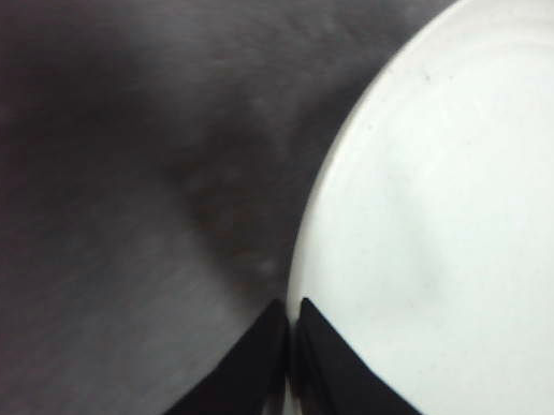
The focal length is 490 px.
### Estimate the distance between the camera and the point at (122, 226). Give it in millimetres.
236 mm

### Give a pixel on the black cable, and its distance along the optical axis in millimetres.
not in view

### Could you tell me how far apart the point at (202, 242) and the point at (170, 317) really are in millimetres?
39 mm

